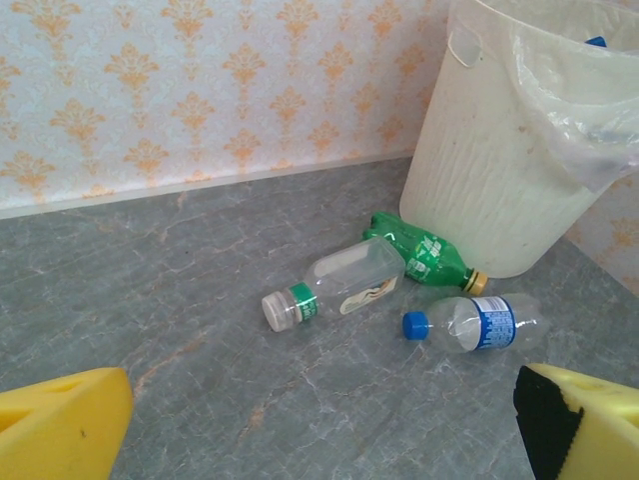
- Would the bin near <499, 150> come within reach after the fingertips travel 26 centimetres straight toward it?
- no
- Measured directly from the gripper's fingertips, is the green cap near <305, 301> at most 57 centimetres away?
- yes
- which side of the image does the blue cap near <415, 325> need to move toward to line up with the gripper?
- left
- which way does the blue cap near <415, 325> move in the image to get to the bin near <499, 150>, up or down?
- up
